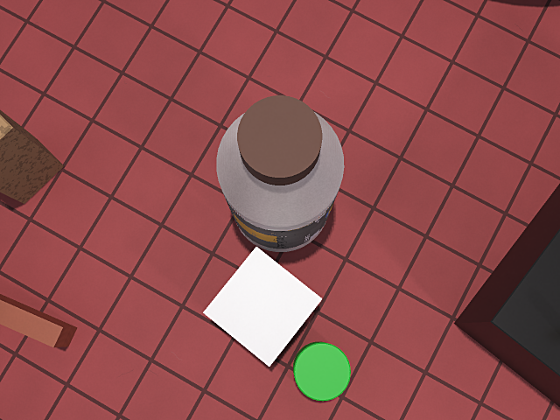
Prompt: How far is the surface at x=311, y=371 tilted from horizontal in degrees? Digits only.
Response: 0

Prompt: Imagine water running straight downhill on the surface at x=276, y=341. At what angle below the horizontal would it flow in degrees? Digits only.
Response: 0

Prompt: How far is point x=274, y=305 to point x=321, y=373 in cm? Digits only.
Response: 3.9

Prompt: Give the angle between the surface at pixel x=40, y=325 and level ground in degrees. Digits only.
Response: 0

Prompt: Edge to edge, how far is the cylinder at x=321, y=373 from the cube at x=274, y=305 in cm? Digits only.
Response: 0.8

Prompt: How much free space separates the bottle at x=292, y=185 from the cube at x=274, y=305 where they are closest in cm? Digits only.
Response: 0.4

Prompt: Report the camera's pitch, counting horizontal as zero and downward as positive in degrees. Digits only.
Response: 80

